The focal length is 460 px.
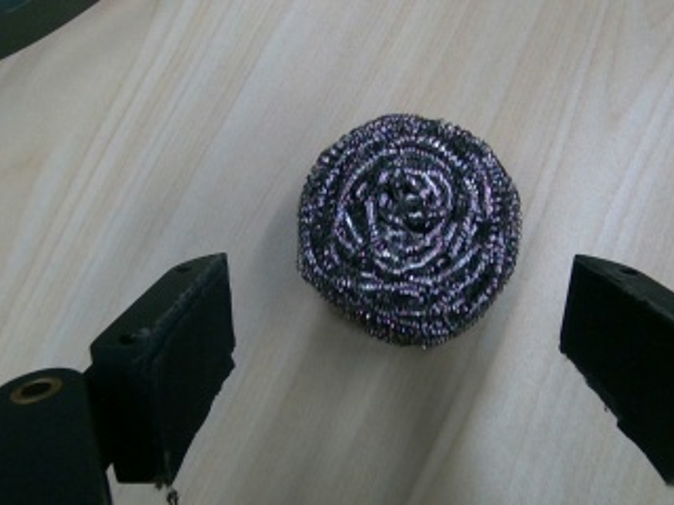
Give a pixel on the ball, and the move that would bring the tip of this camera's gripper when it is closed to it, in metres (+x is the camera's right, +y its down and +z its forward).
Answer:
(409, 228), offset (0.002, -0.013, -0.006)

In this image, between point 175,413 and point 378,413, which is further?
point 378,413

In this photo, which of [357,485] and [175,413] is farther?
[357,485]

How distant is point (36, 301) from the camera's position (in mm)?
149

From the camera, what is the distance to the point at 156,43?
0.162 metres

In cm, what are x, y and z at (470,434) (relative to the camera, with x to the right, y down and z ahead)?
(4.0, 5.5, 13.6)

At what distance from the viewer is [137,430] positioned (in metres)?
0.068

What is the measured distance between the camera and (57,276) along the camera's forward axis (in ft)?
0.491

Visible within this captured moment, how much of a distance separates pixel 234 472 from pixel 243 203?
0.083 metres

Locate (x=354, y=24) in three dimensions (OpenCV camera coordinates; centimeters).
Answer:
(0.6, -8.0, 16.0)

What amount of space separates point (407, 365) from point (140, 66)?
13.6 cm

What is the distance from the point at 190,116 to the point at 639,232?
15.4 cm

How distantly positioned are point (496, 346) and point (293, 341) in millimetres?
63

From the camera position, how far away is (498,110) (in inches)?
6.02

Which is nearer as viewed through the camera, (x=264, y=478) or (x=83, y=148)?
(x=264, y=478)

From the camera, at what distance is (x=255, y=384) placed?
141 millimetres

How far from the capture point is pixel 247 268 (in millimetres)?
148

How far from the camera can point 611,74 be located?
153 millimetres
